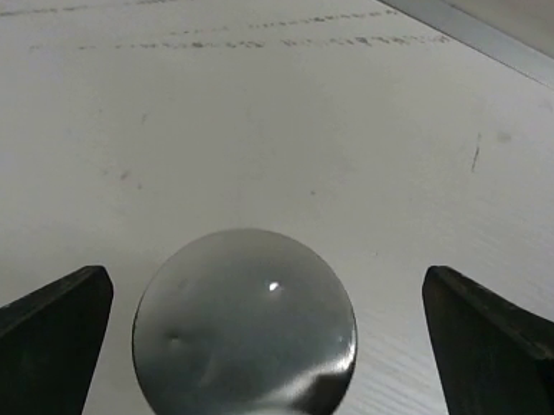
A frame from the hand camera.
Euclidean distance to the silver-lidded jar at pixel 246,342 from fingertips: 1.8 centimetres
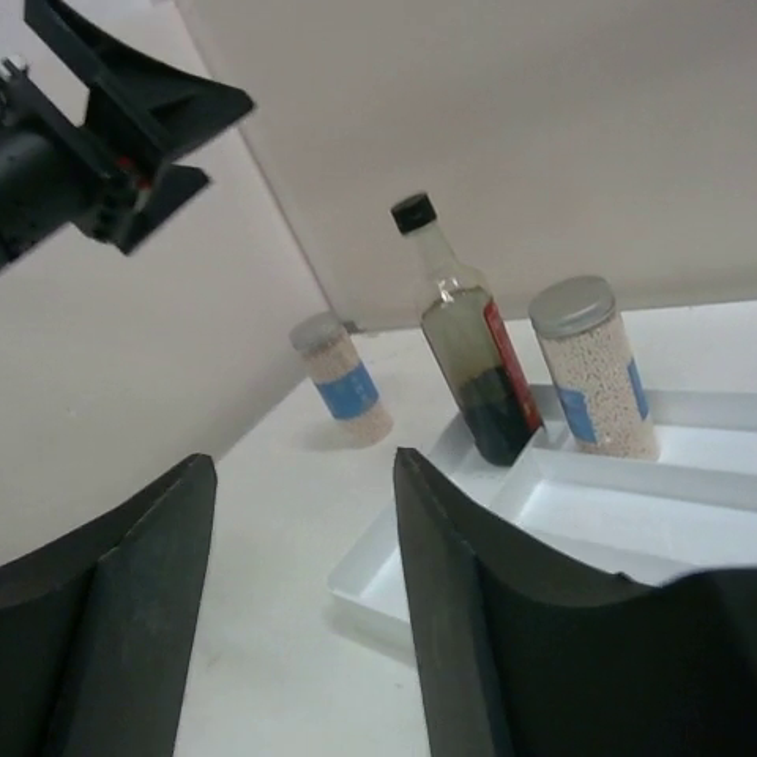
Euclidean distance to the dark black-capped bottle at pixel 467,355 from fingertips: 37.6 centimetres
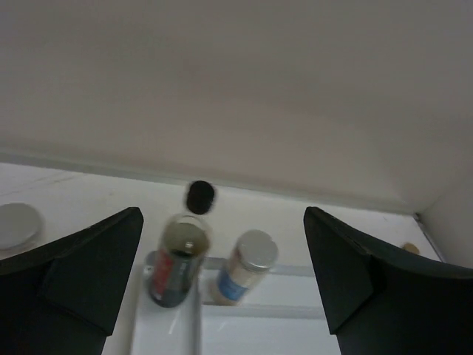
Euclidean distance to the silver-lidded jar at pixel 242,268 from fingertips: 25.8 centimetres
